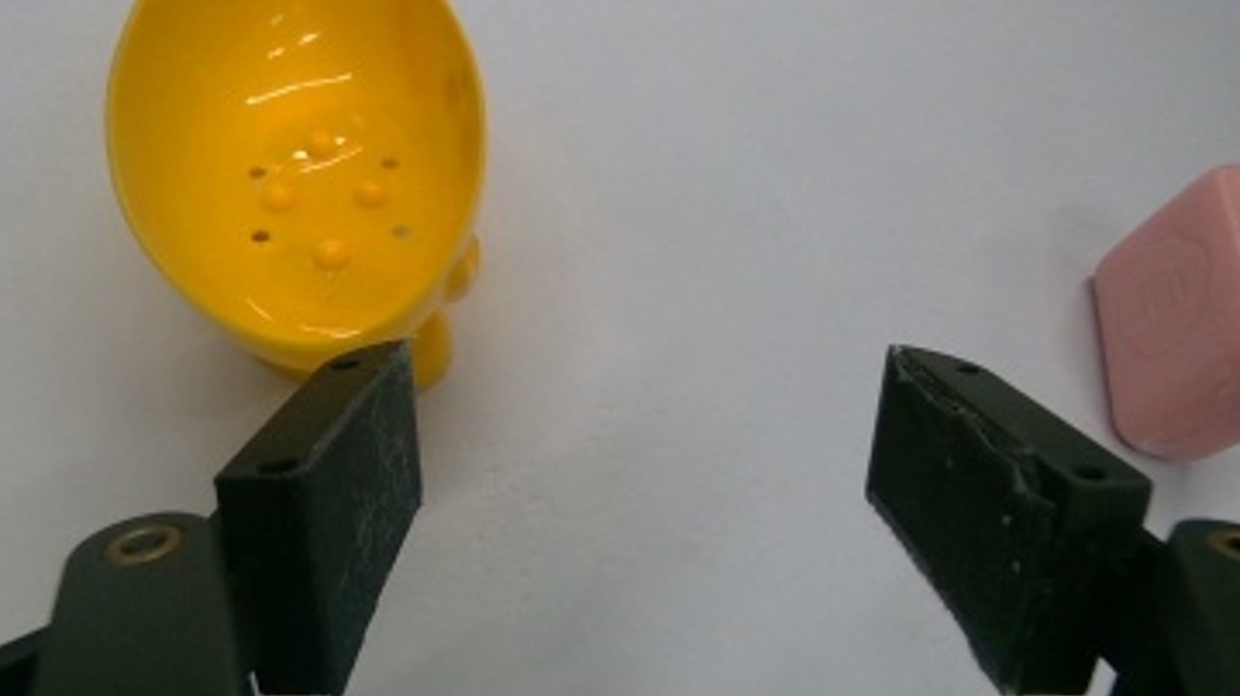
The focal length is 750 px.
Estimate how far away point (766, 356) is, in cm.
21.3
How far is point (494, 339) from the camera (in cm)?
19.9
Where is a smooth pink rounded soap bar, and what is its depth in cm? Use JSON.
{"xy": [1224, 311], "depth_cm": 19.5}
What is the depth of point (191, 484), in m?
0.168
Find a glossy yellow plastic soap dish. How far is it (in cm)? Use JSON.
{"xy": [301, 184], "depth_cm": 18.2}
